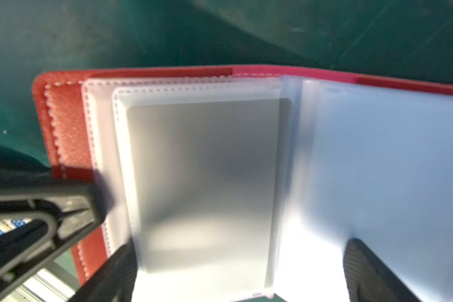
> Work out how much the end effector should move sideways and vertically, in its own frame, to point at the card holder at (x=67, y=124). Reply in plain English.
It's 5.8 cm left and 5.1 cm up.
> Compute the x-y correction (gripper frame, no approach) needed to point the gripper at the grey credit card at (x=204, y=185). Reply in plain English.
It's 1.4 cm left and 2.9 cm up.
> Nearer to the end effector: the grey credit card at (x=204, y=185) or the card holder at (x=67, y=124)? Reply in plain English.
The grey credit card is closer.
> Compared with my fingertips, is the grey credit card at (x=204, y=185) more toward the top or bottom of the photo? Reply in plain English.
The grey credit card at (x=204, y=185) is closer to the top edge than the fingertips.
